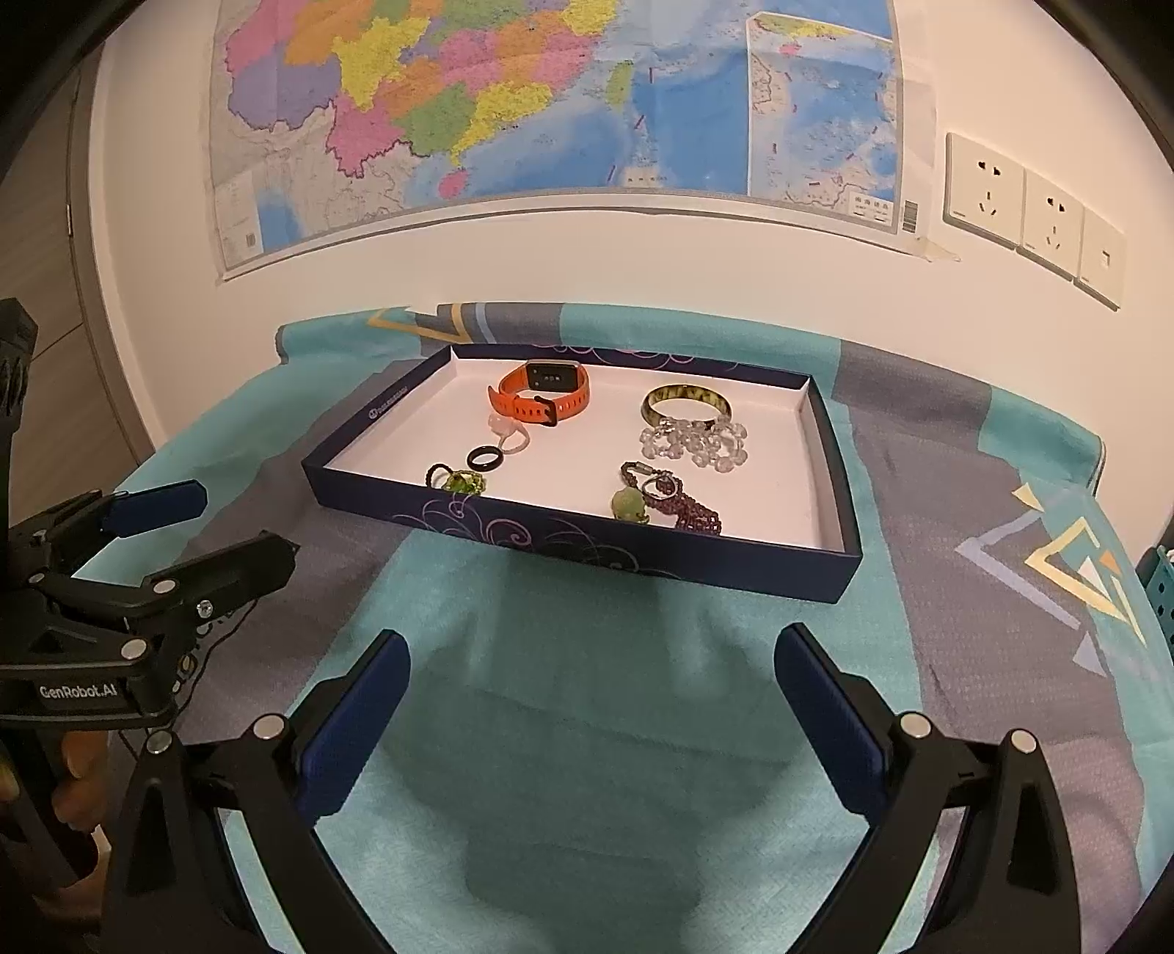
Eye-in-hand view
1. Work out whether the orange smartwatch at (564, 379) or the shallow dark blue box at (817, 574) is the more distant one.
the orange smartwatch
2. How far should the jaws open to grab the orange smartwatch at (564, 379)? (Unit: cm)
7.2 centimeters
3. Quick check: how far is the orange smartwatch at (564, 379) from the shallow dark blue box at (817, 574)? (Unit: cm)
23.1 centimeters
